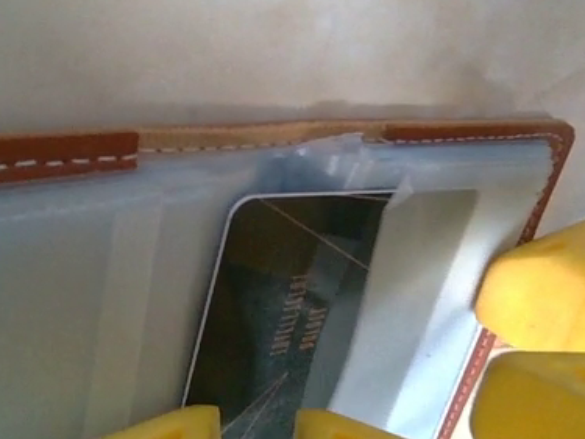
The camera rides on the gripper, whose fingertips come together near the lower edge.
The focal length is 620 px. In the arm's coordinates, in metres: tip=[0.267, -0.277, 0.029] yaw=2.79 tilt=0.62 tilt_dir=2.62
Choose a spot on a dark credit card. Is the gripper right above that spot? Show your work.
Dark credit card: at (287, 317)
Spot straight below the gripper: (234, 409)
Offset right in the picture ≈ 0.010 m
Offset up in the picture ≈ 0.013 m
Picture right, in the arm's axes = (cos(yaw), sin(yaw)) = (cos(2.79), sin(2.79)) = (-0.939, 0.344)
Picture up, in the arm's axes = (-sin(yaw), cos(yaw)) = (-0.344, -0.939)
Move = offset right × picture right + offset up × picture up = 0.010 × (-0.939, 0.344) + 0.013 × (-0.344, -0.939) = (-0.014, -0.009) m
Target = tip + move = (0.267, -0.277) + (-0.014, -0.009) = (0.253, -0.286) m
Distance to move = √((-0.014)² + (-0.009)²) = 0.017 m
Lined up (within 0.02 m)? 0.017 < 0.02, so yes
